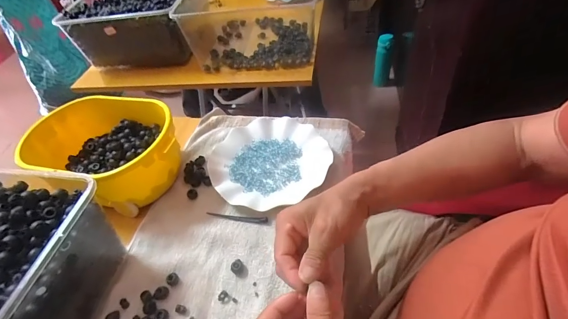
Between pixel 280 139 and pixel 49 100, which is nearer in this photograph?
pixel 280 139

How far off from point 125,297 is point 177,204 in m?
0.144

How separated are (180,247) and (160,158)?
0.126 metres

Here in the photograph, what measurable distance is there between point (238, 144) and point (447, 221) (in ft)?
1.106

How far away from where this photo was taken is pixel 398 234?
1.531 feet

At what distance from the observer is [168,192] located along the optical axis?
495 millimetres

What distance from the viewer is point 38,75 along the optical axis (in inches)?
53.36

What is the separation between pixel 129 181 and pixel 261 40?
54.4 cm

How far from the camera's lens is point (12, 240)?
1.039 ft

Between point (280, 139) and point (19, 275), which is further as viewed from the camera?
point (280, 139)

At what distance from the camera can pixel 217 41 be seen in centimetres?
83.3

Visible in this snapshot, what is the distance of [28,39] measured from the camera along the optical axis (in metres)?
1.229

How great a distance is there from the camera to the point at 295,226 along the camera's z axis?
33.9 cm

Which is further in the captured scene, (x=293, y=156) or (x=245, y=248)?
(x=293, y=156)

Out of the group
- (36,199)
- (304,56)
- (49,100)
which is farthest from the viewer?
(49,100)

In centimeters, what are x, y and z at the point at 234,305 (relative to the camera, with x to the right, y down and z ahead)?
(-5.9, 17.2, 37.6)

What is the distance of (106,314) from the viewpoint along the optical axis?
1.252ft

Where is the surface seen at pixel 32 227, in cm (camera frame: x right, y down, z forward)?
(-26.2, 7.1, 32.6)

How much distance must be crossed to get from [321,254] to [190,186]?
26.5 cm

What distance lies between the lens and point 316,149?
516 millimetres

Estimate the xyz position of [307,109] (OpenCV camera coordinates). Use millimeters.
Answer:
(103, -221, 1434)

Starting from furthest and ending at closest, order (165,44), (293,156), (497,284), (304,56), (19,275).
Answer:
(165,44) > (304,56) > (293,156) > (19,275) > (497,284)

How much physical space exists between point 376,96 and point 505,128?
3.617ft
